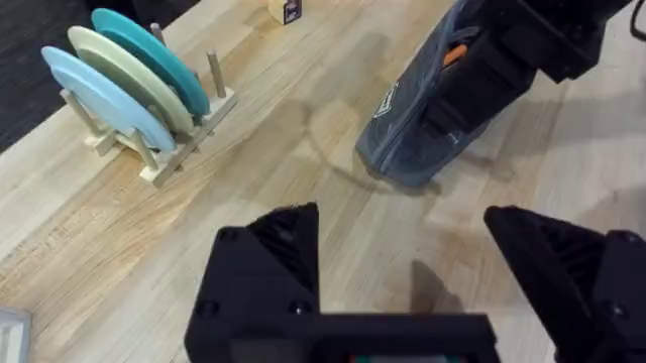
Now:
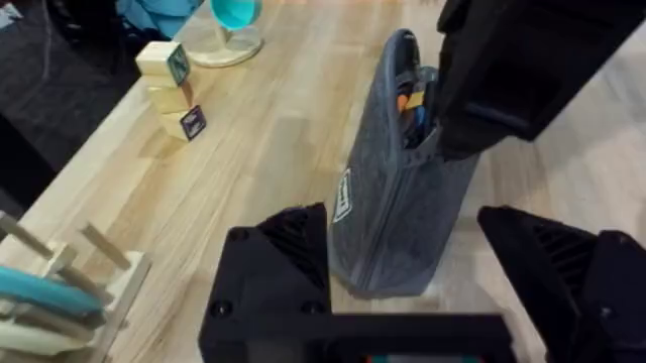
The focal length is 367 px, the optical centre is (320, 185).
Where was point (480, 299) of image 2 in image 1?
[455, 206]
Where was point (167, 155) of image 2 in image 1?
[264, 30]
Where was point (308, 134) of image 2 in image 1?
[378, 52]
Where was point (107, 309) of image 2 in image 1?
[205, 118]
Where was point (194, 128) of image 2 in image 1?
[291, 15]
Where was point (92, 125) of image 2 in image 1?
out of view
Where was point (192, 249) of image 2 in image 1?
[267, 103]
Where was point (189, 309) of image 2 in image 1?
[255, 139]
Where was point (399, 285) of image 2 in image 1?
[403, 173]
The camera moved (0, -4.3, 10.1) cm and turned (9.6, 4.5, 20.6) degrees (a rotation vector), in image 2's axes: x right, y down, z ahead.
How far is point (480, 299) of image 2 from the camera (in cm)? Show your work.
Match in image 1: (455, 206)
Lens distortion: small
With the camera's turn undone = (455, 206) rotated by (-9.6, -4.5, -20.6) degrees = (435, 222)
Parallax in y = 222 - 299 = -77 px
Pixels from centre = 222 - 185 = 37 px
Depth = (focal length · move down - pixels from centre · move ahead) / parallax = (367 · (-4.3) - 37 · 10.1) / (-77) = (-1578.1 - 373.7) / (-77) = -1951.8 / (-77) = 25.3 cm
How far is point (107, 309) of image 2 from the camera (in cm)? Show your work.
Match in image 1: (205, 118)
Lens distortion: small
With the camera's turn undone = (205, 118) rotated by (-9.6, -4.5, -20.6) degrees = (168, 229)
Parallax in y = 229 - 309 = -80 px
Pixels from centre = 229 - 185 = 44 px
Depth = (focal length · move down - pixels from centre · move ahead) / parallax = (367 · (-4.3) - 44 · 10.1) / (-80) = (-1578.1 - 444.4) / (-80) = -2022.5 / (-80) = 25.3 cm
